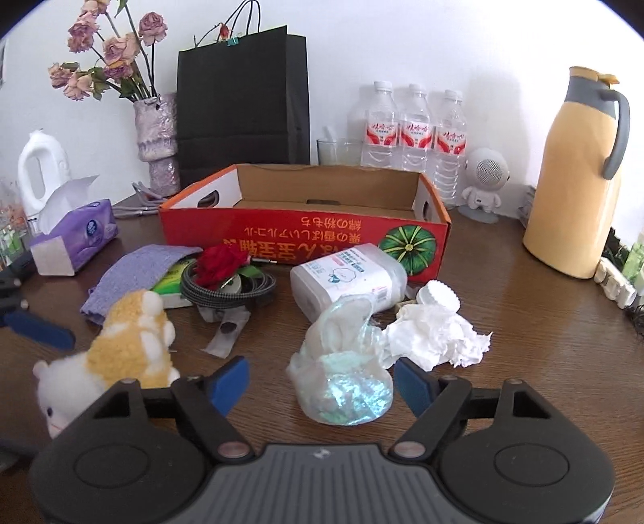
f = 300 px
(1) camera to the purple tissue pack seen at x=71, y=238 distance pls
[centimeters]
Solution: Approximately 30.4 centimeters.
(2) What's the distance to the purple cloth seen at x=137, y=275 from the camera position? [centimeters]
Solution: The purple cloth seen at x=137, y=275 sits about 26.6 centimeters away.
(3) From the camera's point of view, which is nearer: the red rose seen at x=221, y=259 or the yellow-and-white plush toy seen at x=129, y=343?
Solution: Pretty sure it's the yellow-and-white plush toy.
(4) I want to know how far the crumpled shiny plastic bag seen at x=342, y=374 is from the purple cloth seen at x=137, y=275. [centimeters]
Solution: Somewhere around 24.2 centimeters.
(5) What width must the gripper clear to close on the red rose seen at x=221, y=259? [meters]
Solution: About 0.051 meters, judging by the image.
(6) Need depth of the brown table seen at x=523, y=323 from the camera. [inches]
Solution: Its depth is about 10.1 inches.
